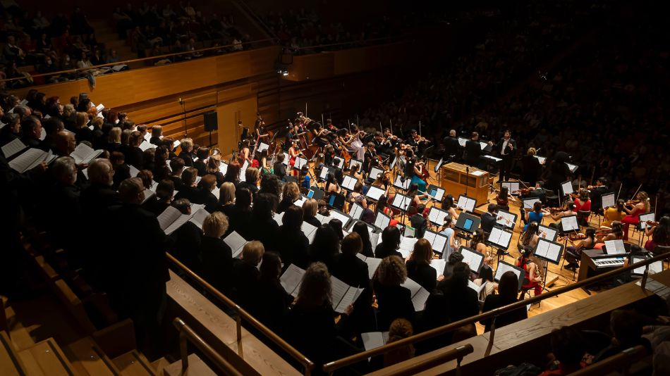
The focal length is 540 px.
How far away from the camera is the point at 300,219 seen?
518cm

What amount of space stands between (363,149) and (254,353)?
9803 mm

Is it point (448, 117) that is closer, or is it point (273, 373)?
point (273, 373)

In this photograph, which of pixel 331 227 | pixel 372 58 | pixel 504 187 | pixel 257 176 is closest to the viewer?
pixel 331 227

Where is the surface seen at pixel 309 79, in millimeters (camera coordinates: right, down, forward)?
(-863, -3732, 18453)

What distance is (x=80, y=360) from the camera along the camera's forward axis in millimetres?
3738

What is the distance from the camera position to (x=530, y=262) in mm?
7492

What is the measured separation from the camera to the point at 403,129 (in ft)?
55.2

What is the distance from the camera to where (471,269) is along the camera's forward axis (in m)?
6.92

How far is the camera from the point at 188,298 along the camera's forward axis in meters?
4.41

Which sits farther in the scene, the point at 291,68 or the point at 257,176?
the point at 291,68

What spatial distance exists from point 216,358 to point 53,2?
1348 cm

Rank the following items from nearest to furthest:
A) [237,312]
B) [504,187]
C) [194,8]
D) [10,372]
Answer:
[10,372], [237,312], [504,187], [194,8]

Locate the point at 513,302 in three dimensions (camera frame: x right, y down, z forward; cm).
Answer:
(152, 98, 455)

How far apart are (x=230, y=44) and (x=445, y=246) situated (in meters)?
10.4

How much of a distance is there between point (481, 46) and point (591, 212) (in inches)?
540

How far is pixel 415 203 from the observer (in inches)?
363

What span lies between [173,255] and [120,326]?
1.09 m

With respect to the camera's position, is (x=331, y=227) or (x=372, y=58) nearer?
(x=331, y=227)

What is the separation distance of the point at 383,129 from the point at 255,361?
45.9 feet

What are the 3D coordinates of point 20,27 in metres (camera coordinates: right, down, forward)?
(-6.91, -3.53, 11.74)

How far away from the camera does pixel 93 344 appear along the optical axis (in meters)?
3.88

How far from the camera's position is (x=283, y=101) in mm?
18562
